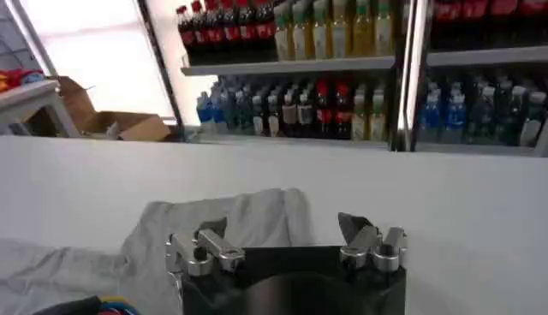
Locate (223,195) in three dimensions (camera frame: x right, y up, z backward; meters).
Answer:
(-0.062, -0.037, -0.324)

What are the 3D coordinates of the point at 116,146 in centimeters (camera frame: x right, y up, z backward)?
(-27.4, 2.8, -48.0)

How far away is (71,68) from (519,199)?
307.6 centimetres

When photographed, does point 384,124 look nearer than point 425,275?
No

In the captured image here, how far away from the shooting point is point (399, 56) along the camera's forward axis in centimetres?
91.3

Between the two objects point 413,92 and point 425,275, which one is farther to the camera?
point 413,92

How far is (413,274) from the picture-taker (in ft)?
0.695

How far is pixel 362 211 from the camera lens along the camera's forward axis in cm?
27.4

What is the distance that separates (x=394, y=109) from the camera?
3.354 feet

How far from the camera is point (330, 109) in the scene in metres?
1.132

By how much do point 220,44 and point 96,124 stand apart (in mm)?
1836

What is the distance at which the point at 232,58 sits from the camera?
1.169 m

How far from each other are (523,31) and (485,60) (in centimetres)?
13.6

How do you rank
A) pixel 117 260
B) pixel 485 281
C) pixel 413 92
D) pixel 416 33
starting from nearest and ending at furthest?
pixel 485 281 → pixel 117 260 → pixel 416 33 → pixel 413 92

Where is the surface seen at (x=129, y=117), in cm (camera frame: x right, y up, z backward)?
(-122.5, 37.6, -234.1)

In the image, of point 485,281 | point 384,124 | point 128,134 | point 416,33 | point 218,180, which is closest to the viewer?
point 485,281

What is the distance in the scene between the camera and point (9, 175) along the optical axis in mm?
444

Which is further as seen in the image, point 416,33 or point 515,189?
point 416,33

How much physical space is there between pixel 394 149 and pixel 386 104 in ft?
0.563

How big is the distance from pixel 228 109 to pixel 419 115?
78.1 centimetres

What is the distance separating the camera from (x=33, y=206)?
1.173 ft

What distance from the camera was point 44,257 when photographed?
0.909ft

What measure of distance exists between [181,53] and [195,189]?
6.218 ft
